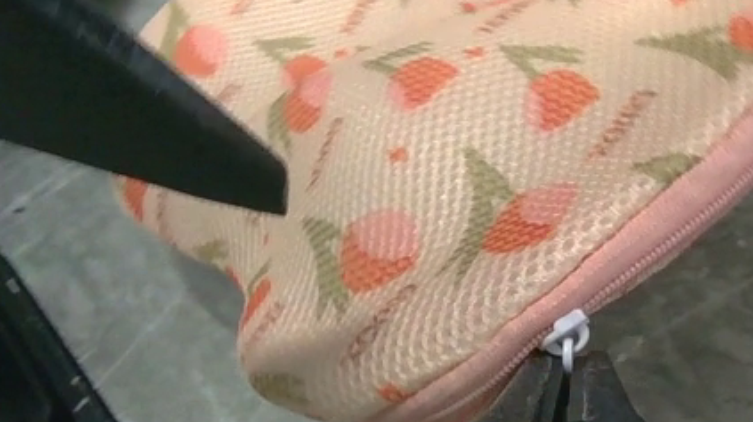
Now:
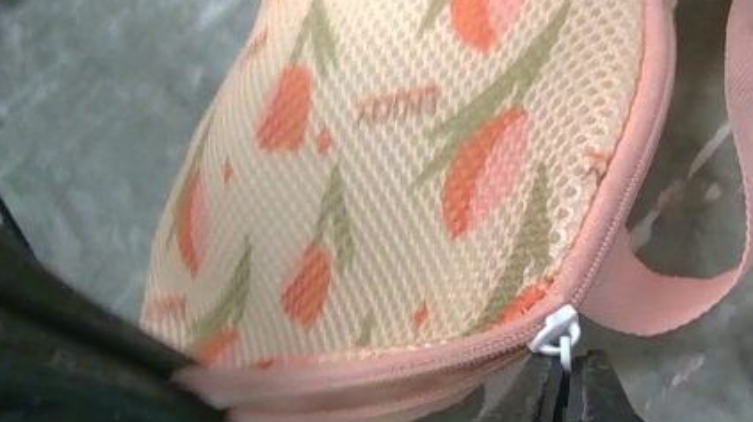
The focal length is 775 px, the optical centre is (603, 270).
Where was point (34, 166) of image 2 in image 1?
[52, 243]
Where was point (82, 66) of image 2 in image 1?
hidden
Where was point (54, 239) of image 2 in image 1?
[67, 302]
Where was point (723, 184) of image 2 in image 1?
hidden
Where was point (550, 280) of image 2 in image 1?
moved
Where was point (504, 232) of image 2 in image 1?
moved
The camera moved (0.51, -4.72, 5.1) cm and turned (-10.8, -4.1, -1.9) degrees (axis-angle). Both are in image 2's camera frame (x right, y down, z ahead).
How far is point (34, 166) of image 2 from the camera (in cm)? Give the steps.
In image 1: (52, 243)
Lens distortion: small
Without the rotation = (52, 243) rotated by (10.8, 4.1, 1.9) degrees = (122, 82)
Parallax in x = 122 − 34 = 88 px
Pixels from centre = 122 − 603 = -481 px
Depth = (focal length × move right − pixels from centre × move ahead) / parallax = (775 × 0.51 − (-481) × 5.1) / 88 = (395.25 − (-2453.1)) / 88 = 2848.35 / 88 = 32.4 cm
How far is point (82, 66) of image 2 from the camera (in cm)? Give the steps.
In image 1: hidden, so can't triangulate
Depth ≈ 31.9 cm
